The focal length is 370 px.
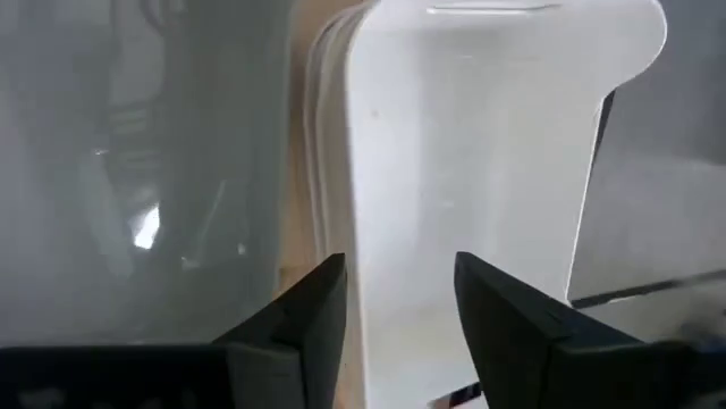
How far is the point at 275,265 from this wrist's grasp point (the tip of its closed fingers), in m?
0.12

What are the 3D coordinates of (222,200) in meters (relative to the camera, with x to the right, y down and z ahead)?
(-0.076, -0.003, 0.193)

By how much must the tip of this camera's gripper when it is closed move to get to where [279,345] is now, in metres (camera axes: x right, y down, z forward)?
(-0.024, 0.003, -0.053)

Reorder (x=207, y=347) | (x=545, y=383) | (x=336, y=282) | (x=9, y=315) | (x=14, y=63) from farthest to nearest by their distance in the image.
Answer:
(x=9, y=315)
(x=14, y=63)
(x=336, y=282)
(x=545, y=383)
(x=207, y=347)

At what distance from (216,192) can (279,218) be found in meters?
0.04

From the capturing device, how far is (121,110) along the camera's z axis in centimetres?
16.2

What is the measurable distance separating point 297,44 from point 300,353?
0.16 meters

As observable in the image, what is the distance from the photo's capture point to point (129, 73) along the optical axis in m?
0.16

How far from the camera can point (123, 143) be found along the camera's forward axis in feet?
0.55

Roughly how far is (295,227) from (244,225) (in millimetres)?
28

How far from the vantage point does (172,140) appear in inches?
6.91

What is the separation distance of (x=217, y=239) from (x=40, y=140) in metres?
0.09

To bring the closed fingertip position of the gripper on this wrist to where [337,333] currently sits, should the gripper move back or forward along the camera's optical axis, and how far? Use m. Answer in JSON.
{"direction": "back", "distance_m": 0.023}

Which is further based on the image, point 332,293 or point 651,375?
point 332,293

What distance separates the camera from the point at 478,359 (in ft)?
0.29

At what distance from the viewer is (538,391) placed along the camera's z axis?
6.4 cm

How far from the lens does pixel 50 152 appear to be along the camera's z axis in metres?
0.15

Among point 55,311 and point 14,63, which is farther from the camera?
point 55,311

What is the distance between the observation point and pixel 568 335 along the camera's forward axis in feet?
0.20

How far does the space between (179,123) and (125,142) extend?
25 millimetres

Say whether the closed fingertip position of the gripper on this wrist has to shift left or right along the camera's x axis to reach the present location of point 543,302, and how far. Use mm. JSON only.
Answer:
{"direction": "right", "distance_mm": 25}

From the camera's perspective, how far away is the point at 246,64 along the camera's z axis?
0.588 feet

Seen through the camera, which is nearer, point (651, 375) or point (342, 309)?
point (651, 375)

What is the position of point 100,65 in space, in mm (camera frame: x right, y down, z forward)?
(-113, -59, 154)

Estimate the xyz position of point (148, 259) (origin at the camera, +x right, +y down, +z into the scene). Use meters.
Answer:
(-0.111, 0.027, 0.186)

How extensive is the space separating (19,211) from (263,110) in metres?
0.11

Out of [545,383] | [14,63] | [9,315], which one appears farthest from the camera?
[9,315]
